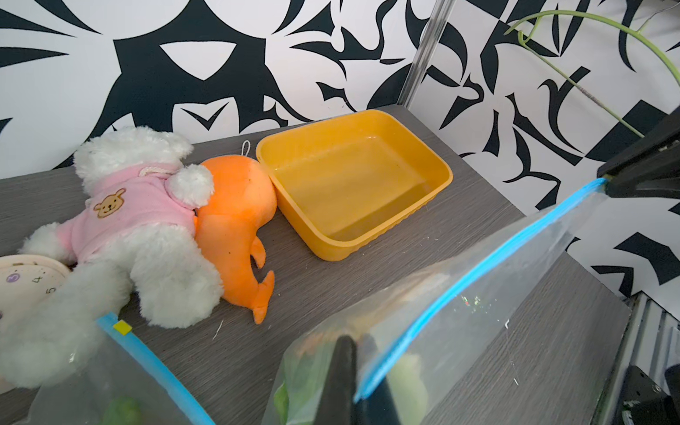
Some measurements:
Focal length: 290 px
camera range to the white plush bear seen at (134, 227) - 32.8 centimeters.
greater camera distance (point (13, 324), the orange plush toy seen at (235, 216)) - The orange plush toy seen at (235, 216).
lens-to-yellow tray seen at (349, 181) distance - 59.1 centimeters.
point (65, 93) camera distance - 39.9 centimeters.
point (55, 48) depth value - 36.3 centimeters.
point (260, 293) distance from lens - 39.3 centimeters.
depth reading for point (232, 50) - 49.3 centimeters.
